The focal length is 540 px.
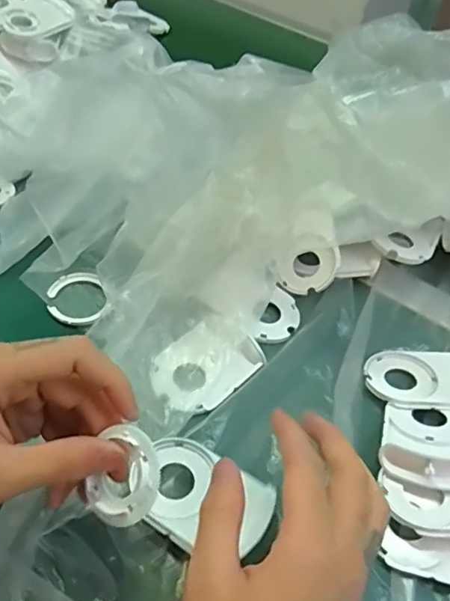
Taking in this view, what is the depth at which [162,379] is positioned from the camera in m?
0.37

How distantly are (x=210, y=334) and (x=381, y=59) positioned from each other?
1.028 feet

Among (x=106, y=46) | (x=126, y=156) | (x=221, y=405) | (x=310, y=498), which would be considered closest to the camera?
(x=310, y=498)

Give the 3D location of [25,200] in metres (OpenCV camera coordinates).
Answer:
(-0.161, -0.080, 0.435)

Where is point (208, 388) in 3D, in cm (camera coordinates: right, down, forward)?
(-1.1, 6.1, 36.9)

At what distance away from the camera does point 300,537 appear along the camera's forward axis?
22.1 cm

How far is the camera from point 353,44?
51.3cm

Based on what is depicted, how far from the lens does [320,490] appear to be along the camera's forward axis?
0.24 meters

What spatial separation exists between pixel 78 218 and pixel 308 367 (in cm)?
23.1

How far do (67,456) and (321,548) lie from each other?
116 millimetres

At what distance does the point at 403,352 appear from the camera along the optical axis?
422mm

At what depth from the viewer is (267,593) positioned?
21.1cm

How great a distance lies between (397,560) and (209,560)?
14.4cm

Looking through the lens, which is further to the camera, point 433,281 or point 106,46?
point 106,46

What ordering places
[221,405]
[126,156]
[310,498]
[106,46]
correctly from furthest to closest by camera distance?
[106,46]
[126,156]
[221,405]
[310,498]

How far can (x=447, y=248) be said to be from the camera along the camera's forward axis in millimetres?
490

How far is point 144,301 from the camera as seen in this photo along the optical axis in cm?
37.5

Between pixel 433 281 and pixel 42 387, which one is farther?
pixel 433 281

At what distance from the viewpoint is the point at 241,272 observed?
40.0 cm

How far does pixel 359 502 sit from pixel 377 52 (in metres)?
0.42

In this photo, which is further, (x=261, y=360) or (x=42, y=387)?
(x=261, y=360)

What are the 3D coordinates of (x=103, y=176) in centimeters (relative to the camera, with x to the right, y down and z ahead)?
(-10.3, -10.5, 46.0)

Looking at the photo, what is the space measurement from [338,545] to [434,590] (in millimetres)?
128
